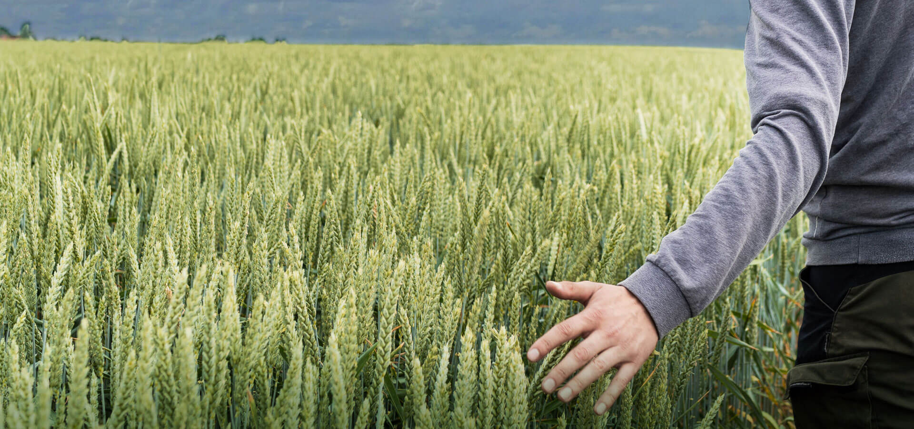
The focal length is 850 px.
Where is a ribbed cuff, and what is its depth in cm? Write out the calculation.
Pixel: (658, 296)
Endpoints: (638, 268), (678, 325)
Size in pixels = sqrt((678 - 638)^2 + (325 - 268)^2) = 70 px
Real size ≈ 9.3 cm
Distance = focal length * real size / size in pixels = 850 * 9.3 / 70 = 112.9 cm
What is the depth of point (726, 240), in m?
1.132
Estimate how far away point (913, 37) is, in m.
1.357
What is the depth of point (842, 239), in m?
1.477
